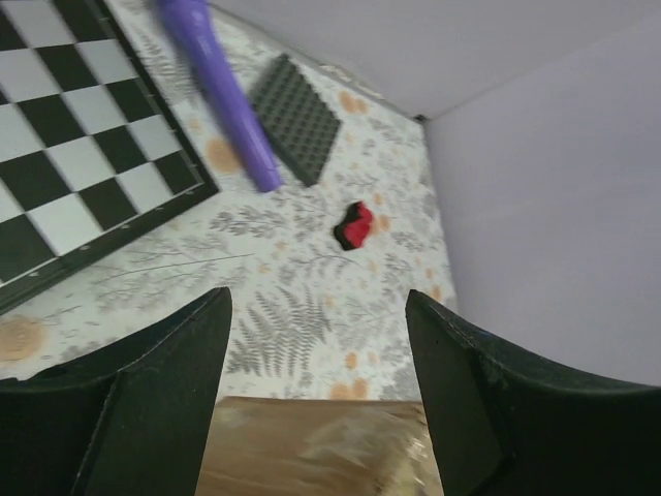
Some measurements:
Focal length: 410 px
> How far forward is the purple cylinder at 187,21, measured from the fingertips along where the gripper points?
349 mm
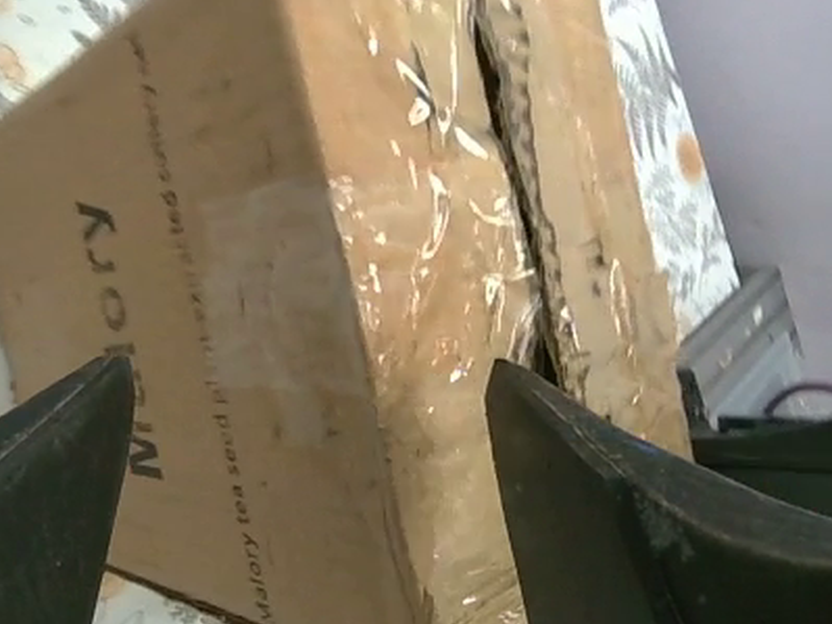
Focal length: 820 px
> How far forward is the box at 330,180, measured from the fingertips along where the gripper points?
31 mm
